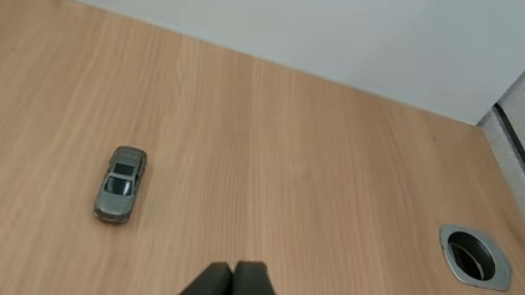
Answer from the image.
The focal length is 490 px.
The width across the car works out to 26 millimeters.
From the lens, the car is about 356 millimeters away.
